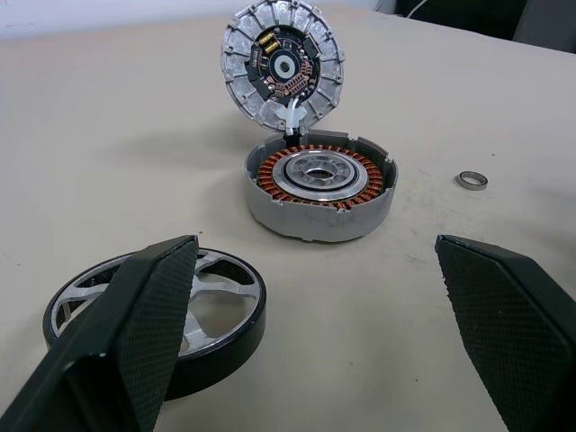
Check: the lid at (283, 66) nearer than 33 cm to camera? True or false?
True
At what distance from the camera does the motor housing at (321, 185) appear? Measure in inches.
Roughly 8.2 in
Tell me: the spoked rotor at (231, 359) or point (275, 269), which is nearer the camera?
The spoked rotor at (231, 359)
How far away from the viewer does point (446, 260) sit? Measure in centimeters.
Roughly 9.9 cm
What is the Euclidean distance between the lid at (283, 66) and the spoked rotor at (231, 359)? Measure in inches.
Roughly 7.8 in
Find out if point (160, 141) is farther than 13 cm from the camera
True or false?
True
